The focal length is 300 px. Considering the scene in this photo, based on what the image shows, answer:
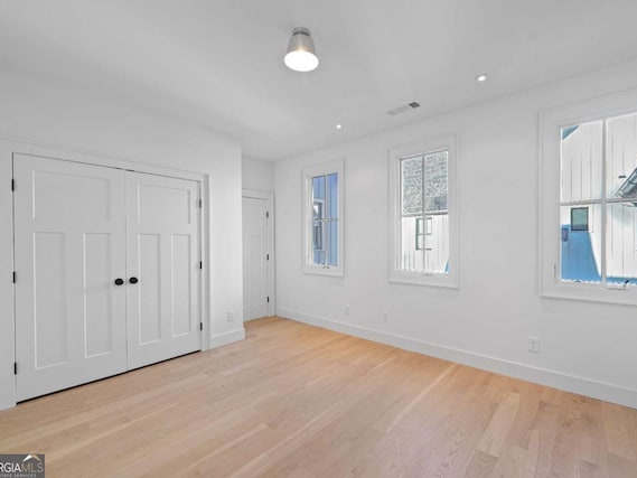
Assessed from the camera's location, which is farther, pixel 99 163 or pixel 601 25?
pixel 99 163

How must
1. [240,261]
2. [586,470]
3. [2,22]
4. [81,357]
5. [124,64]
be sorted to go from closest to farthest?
[586,470], [2,22], [124,64], [81,357], [240,261]

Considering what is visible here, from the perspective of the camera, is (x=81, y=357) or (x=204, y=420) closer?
(x=204, y=420)

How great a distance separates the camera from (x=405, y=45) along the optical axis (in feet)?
7.01

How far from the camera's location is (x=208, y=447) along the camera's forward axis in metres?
1.99

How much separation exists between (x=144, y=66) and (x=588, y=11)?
3176mm

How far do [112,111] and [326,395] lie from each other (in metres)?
3.46

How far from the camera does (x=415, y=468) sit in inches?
68.7

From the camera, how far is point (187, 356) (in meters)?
3.59

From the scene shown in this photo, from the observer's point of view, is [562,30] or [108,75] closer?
[562,30]

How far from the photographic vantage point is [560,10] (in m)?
1.78

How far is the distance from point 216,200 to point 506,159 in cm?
336

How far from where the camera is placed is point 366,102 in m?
3.06

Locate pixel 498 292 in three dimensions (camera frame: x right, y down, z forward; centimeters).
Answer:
(185, 55, 293)

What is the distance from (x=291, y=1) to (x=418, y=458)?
2.89 meters

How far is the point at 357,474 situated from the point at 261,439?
2.32 ft

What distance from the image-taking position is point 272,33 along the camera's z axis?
2038mm

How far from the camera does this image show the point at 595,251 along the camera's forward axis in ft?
8.12

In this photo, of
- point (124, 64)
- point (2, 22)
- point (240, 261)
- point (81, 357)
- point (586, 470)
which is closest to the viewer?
point (586, 470)

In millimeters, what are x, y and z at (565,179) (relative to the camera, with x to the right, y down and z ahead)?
(2253, -539, 2581)

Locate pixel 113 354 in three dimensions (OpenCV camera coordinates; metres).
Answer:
(-2.06, 1.16, 3.08)

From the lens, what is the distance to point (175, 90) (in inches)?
112

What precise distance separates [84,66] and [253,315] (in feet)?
12.7
